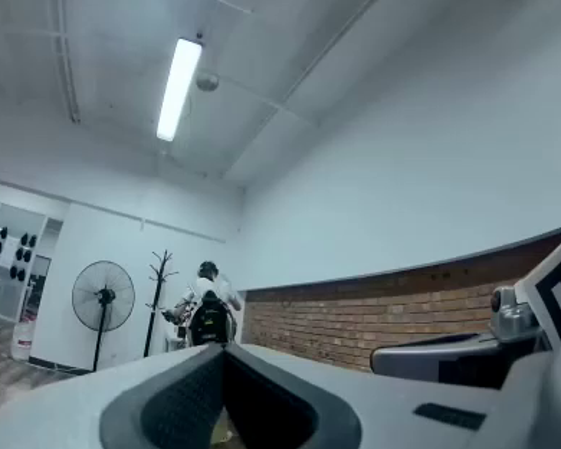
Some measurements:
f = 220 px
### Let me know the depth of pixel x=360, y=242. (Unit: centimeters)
Roughly 156.2 cm.

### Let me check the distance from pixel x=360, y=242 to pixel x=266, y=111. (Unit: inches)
approx 70.9 in

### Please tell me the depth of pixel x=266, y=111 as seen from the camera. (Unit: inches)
Approximately 94.9 in.

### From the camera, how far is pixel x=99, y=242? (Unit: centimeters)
Depth: 200.9 cm.

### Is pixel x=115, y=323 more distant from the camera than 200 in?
no

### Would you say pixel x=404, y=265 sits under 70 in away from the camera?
yes

